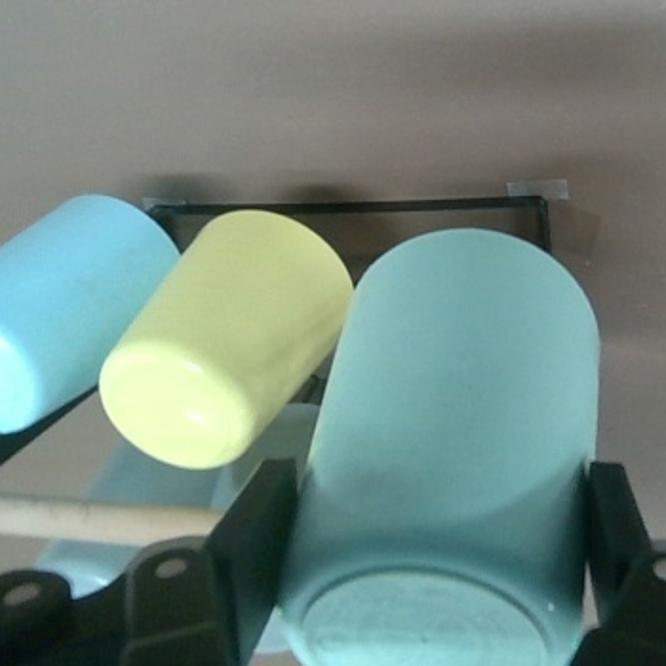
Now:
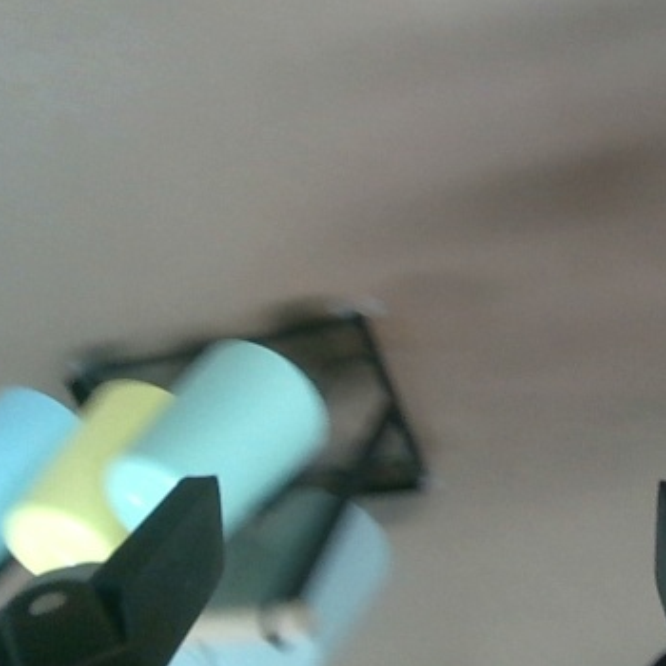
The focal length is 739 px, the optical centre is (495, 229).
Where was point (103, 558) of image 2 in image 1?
[232, 428]
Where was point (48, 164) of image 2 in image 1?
out of view
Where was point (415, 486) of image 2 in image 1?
hidden
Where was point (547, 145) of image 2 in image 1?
out of view
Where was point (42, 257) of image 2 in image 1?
[142, 51]
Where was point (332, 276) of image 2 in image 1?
[519, 142]
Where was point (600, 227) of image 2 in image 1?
out of view
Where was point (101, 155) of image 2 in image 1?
out of view
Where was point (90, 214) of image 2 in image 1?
[222, 4]
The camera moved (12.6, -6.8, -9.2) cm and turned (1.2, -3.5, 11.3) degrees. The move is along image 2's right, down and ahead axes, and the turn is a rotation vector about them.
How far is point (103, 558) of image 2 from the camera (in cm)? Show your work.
In image 1: (232, 428)
Lens distortion: small
With the camera's turn undone = (232, 428) rotated by (-1.2, 3.5, -11.3) degrees = (325, 484)
Parallax in x = 325 − 103 = 222 px
Pixels from centre = 325 − 495 = -170 px
Depth = (focal length × move right − pixels from centre × move ahead) / parallax = (739 × 12.6 − (-170) × (-9.2)) / 222 = (9311.4 − 1564) / 222 = 7747.4 / 222 = 34.9 cm
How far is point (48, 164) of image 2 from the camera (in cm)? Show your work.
In image 1: out of view, so can't triangulate
Depth by eye ≈ 45.5 cm
